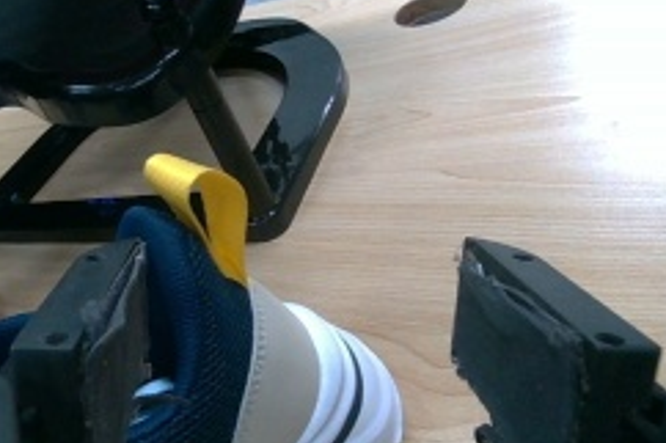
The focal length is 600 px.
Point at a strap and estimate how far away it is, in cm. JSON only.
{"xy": [174, 174], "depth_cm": 14.7}
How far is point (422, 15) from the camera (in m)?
0.412
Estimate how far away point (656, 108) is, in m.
0.261
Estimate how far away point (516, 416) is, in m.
0.084
